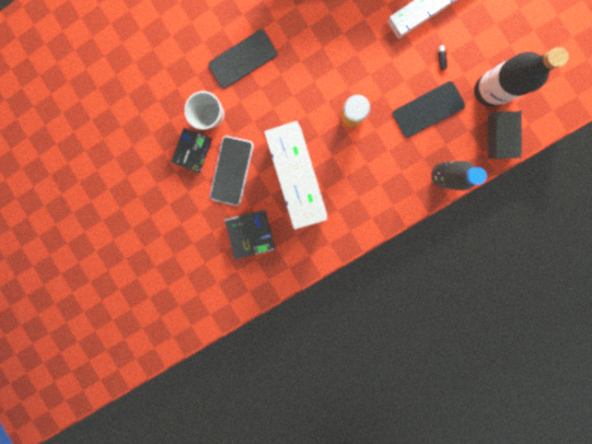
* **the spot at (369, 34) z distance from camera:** 106.6cm.
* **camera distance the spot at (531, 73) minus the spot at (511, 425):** -113.9cm.
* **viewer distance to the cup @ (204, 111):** 110.2cm.
